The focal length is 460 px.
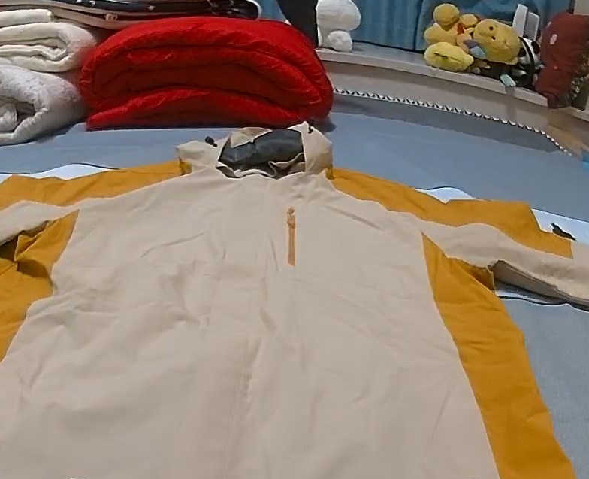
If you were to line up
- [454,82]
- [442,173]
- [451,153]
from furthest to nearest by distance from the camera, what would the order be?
[454,82] > [451,153] > [442,173]

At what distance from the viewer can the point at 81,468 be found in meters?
0.258

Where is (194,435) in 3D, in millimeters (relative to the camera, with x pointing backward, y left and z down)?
(-289, 69, 131)

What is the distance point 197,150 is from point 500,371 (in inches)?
21.99

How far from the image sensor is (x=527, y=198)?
844 millimetres

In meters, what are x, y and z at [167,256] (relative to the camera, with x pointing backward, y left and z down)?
(-0.512, 0.142, 0.017)

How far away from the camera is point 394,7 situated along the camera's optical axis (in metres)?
1.901

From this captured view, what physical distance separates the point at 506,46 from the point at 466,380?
1423mm

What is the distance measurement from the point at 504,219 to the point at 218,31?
666 mm

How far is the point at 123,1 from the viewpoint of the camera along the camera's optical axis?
0.972 metres

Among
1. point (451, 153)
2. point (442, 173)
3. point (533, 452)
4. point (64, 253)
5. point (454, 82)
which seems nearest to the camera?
point (533, 452)

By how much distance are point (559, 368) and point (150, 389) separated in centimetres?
39.9

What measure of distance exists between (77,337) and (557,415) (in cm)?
44.9

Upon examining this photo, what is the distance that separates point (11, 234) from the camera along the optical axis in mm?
502

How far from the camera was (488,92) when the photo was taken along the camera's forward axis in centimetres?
142.3

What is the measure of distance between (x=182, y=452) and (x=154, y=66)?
87.2 centimetres

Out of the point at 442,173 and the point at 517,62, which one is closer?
the point at 442,173

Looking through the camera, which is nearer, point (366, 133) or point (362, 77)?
point (366, 133)

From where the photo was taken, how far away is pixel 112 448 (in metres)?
0.275

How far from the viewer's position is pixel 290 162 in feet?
2.443

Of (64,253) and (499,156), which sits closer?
(64,253)

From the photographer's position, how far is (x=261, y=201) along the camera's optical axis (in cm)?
65.7

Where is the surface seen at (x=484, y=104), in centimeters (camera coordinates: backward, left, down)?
(-144.5, -63.6, -48.6)
